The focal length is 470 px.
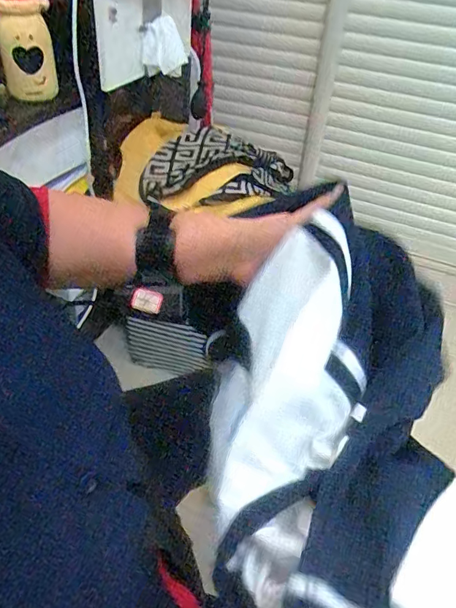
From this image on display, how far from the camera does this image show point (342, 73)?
125.4 centimetres

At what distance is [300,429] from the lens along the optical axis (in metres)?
0.374

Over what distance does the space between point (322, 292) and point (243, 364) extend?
0.114 meters

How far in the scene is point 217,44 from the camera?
1334 millimetres

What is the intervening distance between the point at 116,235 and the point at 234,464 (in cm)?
23.0

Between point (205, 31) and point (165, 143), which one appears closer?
point (165, 143)

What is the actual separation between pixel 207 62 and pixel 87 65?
41.6 centimetres

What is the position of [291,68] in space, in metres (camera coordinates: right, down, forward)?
(0.170, -0.632, 1.263)

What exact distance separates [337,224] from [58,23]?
0.732 metres

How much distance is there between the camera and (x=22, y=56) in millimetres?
824

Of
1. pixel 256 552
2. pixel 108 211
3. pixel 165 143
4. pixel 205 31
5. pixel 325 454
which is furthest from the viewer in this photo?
pixel 205 31

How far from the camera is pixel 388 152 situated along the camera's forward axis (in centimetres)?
33.2

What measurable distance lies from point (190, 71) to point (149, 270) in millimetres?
905

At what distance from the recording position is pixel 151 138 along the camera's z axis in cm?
103.3

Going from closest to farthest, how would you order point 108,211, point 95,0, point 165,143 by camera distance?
point 108,211 < point 95,0 < point 165,143

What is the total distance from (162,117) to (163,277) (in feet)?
2.638

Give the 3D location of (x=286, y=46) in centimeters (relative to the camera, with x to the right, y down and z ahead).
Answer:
(15.0, -65.8, 120.0)

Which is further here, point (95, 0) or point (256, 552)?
point (95, 0)

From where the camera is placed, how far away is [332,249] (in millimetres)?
390

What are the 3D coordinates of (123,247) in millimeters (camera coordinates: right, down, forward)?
(-97, -52, 437)

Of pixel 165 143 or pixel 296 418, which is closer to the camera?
pixel 296 418

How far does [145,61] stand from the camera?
1.028 m

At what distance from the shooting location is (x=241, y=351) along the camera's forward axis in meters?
0.469
